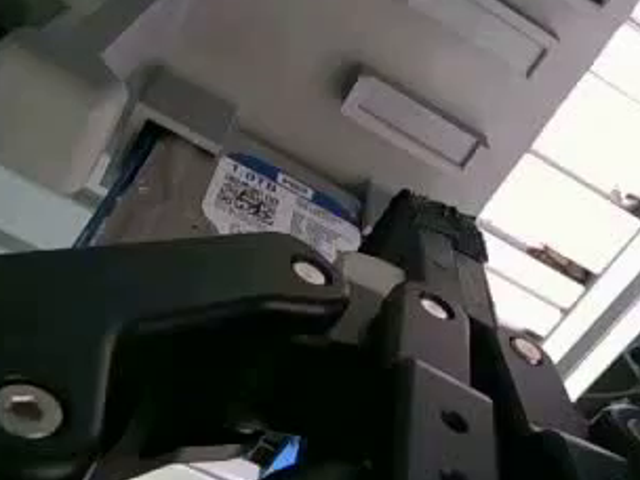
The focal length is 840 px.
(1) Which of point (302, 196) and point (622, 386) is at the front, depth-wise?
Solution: point (302, 196)
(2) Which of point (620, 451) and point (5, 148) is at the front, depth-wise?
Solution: point (620, 451)
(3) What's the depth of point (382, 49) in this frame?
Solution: 12.5 in
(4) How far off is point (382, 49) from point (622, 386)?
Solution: 47.6 in
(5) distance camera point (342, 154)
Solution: 13.3 in
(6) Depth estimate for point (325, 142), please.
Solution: 13.3 in
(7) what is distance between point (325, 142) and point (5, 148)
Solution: 6.3 in
